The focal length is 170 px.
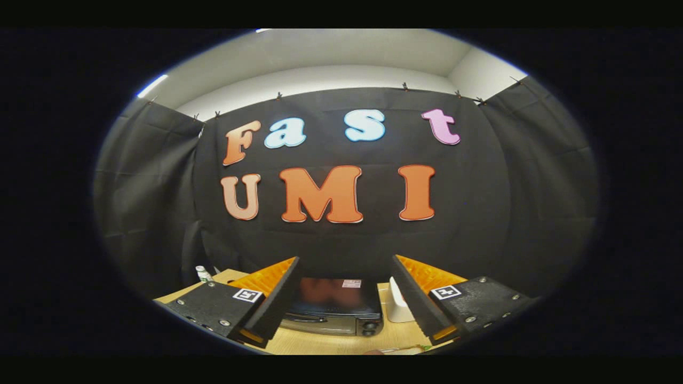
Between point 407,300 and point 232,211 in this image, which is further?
point 232,211

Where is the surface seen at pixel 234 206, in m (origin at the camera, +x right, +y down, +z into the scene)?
(-0.592, 0.043, 0.796)

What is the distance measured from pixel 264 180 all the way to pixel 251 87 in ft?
2.90

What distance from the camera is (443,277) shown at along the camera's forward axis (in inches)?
3.56

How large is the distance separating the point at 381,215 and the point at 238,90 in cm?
142.8

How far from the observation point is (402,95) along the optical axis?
68.7 centimetres

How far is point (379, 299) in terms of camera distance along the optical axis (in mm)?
382

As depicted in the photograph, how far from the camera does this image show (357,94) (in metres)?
0.71

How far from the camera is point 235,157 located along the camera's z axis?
78.3cm

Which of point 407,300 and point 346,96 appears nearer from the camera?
point 407,300

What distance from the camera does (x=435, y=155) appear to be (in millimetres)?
681

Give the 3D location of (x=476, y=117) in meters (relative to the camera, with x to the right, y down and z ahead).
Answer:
(0.713, -0.514, 0.645)

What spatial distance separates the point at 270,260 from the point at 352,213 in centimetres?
51.5

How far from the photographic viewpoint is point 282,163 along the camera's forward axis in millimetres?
752

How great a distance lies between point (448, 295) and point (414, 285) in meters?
0.03

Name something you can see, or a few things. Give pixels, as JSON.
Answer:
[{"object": "wooden table", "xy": [315, 344]}, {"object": "door handle", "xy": [304, 319]}]

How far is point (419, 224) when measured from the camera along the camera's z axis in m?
0.70

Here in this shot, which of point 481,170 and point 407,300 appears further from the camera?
point 481,170
